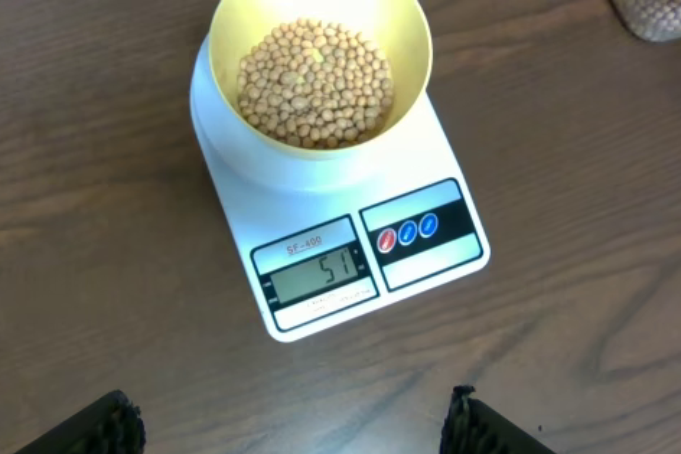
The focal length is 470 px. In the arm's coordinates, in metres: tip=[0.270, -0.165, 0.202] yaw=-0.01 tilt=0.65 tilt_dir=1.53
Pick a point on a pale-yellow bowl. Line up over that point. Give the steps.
Pale-yellow bowl: at (390, 20)
Spot straight below the gripper: (286, 376)
Error right in the picture: about 0.058 m
Error up in the picture: about 0.205 m
Picture right, in the arm's axes = (cos(yaw), sin(yaw)) = (cos(-0.01), sin(-0.01)) = (1.000, -0.010)
Picture up, in the arm's axes = (-sin(yaw), cos(yaw)) = (0.010, 1.000)
Move = error right * picture right + error up * picture up = 0.058 * (1.000, -0.010) + 0.205 * (0.010, 1.000) = (0.060, 0.204) m
New position = tip + move = (0.270, -0.165) + (0.060, 0.204) = (0.330, 0.039) m
Distance to move = sqrt(0.060^2 + 0.204^2) = 0.213 m
Lined up before the move (within 0.02 m)? 0.213 >= 0.02, so no
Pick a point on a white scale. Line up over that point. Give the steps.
White scale: at (358, 232)
Spot straight below the gripper: (286, 376)
Error right in the picture: about 0.044 m
Error up in the picture: about 0.089 m
Picture right, in the arm's axes = (cos(yaw), sin(yaw)) = (cos(-0.01), sin(-0.01)) = (1.000, -0.010)
Picture up, in the arm's axes = (-sin(yaw), cos(yaw)) = (0.010, 1.000)
Move = error right * picture right + error up * picture up = 0.044 * (1.000, -0.010) + 0.089 * (0.010, 1.000) = (0.045, 0.089) m
New position = tip + move = (0.270, -0.165) + (0.045, 0.089) = (0.315, -0.076) m
Distance to move = sqrt(0.045^2 + 0.089^2) = 0.100 m
Lined up before the move (within 0.02 m)? 0.100 >= 0.02, so no
